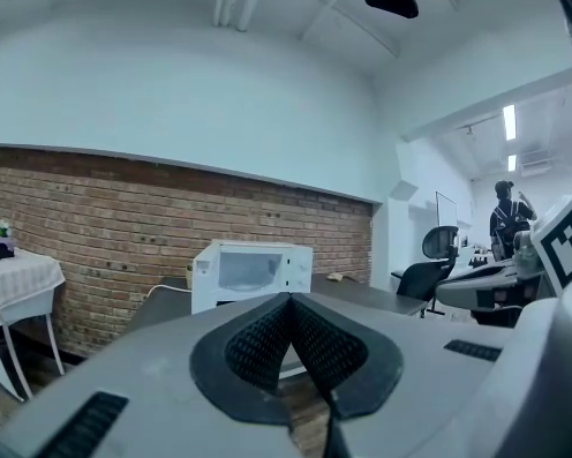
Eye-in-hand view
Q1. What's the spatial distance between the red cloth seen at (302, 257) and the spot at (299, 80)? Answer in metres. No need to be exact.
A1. I don't see a red cloth.

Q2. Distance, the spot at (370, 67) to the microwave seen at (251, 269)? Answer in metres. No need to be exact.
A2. 2.6 metres

